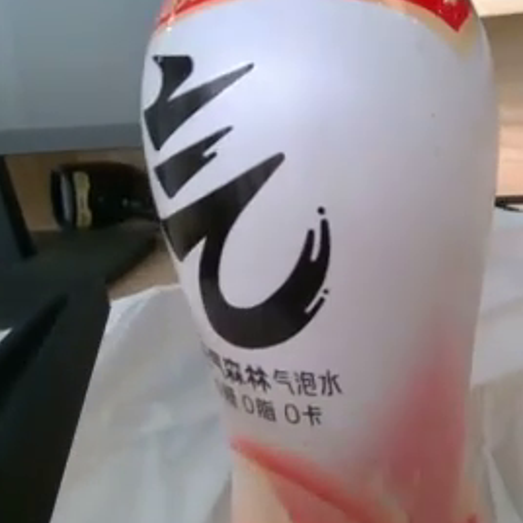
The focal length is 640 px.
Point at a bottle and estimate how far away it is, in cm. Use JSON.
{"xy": [322, 106], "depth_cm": 9.3}
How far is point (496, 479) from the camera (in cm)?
23.0
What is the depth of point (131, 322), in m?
0.194
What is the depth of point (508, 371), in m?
0.249
